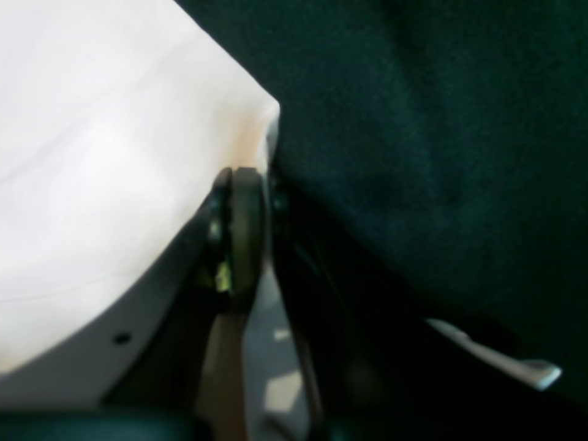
The point at [547, 214] lies at roughly 138 mm from the camera.
The point at [274, 84] lies at roughly 123 mm from the camera.
The point at [565, 146] lies at roughly 134 mm from the camera.
The point at [563, 230] lies at roughly 140 mm from the camera.
The point at [101, 50] lies at roughly 122 mm from the camera.
The point at [552, 261] lies at roughly 142 mm from the camera.
